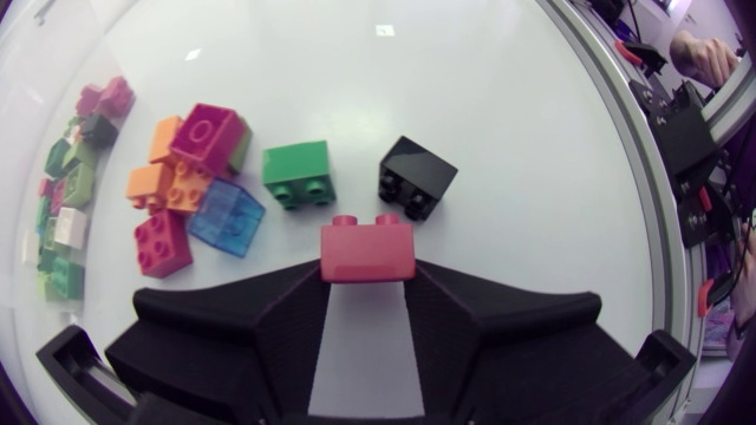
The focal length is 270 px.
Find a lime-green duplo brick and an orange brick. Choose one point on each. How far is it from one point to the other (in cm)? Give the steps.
Lime-green duplo brick: pixel (295, 163), depth ~ 11.8 cm
Orange brick: pixel (150, 178), depth ~ 11.8 cm
Offset across the image ~ 9.3 cm
Depth offset = 11.8 - 11.8 = 0.0 cm
Straight-line distance = sqrt(offset across the image**2 + depth offset**2) = sqrt(9.3**2 + 0.0**2) = 9.3 cm
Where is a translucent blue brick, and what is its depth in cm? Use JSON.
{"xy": [225, 222], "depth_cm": 11.0}
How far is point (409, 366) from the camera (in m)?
0.111
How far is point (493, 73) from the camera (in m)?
0.183
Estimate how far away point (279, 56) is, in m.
0.194
